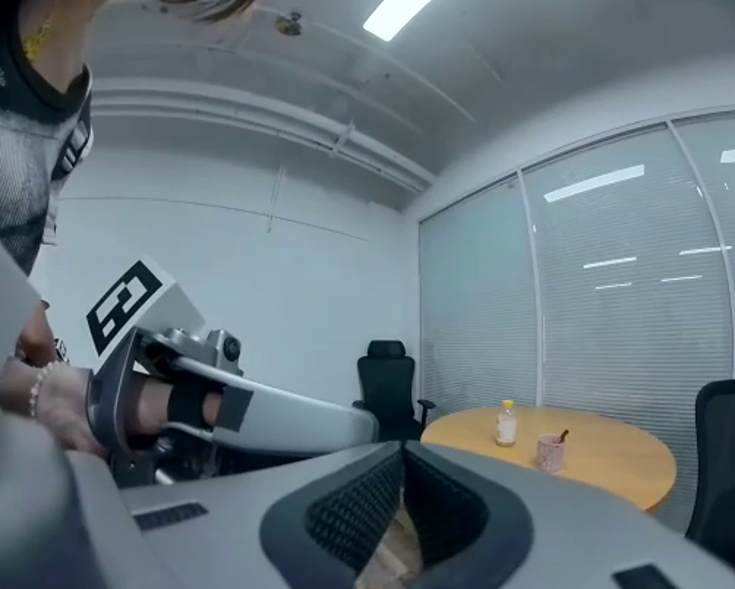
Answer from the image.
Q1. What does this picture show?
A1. A gripper is in the foreground of an office room, with a person's arm at the left and a round wooden table holding a bottle and a pink cup.

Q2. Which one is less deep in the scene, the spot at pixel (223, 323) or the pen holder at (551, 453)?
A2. The pen holder at (551, 453)

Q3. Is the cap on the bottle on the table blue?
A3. No, it's yellow.

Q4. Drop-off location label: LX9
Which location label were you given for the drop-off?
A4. The drop-off location label is LX9.

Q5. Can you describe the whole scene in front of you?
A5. You are in a white-walled room with exposed ceiling pipes and glass panels covered by blinds on the right. A round wooden table holds a bottle and a pink cup, with black office chairs nearby. At the left, a person wearing a beaded bracelet has a hand at a grey gripper device, near a cube with a black-and-white marker.

